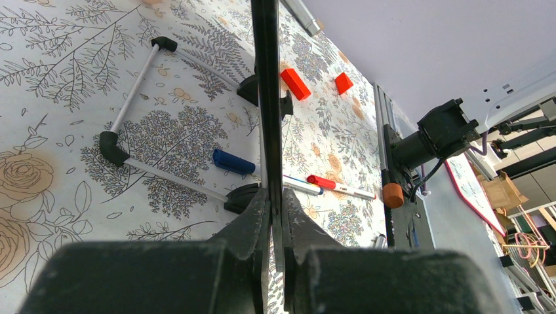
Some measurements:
> fingertips to the marker @ (323,182) under 10 centimetres? Write 1 for yes and 0 for no.
0
